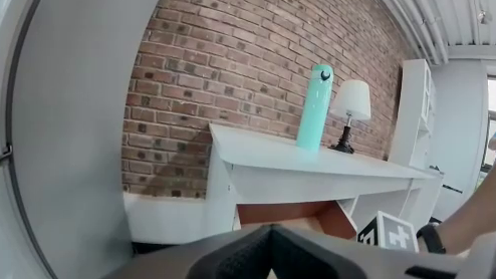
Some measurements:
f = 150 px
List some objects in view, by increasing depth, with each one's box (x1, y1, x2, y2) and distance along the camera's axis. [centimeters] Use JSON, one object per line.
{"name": "turquoise bottle", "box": [296, 65, 333, 151], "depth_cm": 35.6}
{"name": "white table lamp", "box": [330, 80, 370, 154], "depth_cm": 63.4}

